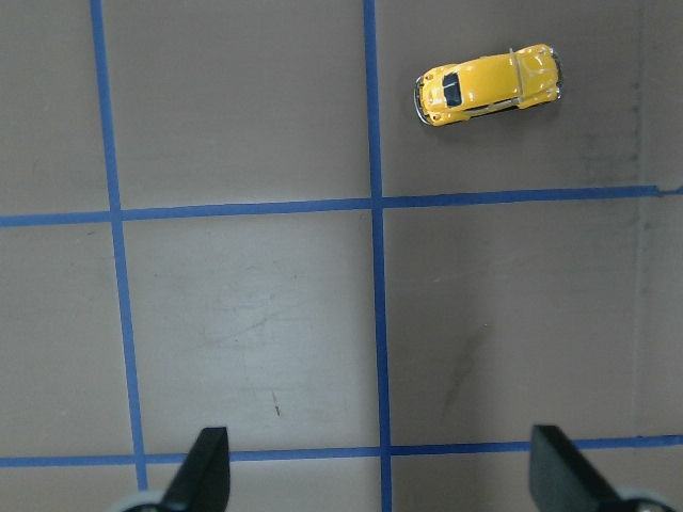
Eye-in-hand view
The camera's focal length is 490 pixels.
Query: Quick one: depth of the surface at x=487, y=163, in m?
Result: approx. 0.448 metres
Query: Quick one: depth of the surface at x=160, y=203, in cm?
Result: approx. 45.7 centimetres
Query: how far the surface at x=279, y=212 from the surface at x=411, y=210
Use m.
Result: approx. 0.122 metres
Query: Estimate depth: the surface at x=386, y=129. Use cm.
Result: approx. 44.5 centimetres
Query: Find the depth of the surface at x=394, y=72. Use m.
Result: approx. 0.440 metres
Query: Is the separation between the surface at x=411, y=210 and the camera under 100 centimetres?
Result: yes
